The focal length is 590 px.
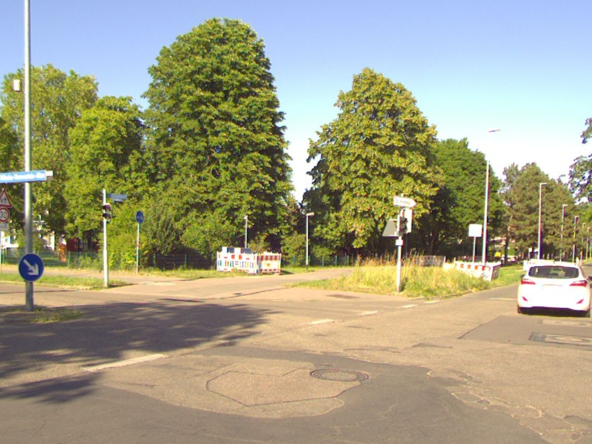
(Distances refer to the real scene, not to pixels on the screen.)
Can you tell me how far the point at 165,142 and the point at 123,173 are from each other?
377cm

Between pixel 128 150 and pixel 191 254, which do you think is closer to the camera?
pixel 191 254

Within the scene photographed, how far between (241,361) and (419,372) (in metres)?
2.22

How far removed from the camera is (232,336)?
932 centimetres

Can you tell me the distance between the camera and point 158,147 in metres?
41.6

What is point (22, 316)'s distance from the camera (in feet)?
35.2

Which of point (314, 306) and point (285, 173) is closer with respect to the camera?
point (314, 306)

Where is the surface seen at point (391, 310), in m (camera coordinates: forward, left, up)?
(14.47, -2.27, -2.07)

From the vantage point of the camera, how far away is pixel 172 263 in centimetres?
2954

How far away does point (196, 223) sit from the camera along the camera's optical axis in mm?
35245

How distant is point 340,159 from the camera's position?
57.1m

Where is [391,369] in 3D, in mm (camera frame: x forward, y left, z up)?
(7000, -1115, -1677)

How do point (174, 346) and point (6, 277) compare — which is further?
point (6, 277)

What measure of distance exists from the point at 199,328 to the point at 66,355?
3222 mm

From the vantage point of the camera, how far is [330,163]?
55.0m

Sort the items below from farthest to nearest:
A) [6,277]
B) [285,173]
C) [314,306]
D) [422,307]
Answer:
[285,173], [6,277], [422,307], [314,306]

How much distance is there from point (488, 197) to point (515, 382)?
6474 centimetres

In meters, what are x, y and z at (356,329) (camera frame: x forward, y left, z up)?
(10.84, -1.08, -1.90)

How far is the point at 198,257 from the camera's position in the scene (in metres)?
34.7

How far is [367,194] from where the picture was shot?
2184 inches

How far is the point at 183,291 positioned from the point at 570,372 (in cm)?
1211

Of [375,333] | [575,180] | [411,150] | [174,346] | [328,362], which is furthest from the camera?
[411,150]

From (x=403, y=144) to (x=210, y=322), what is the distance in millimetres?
48520
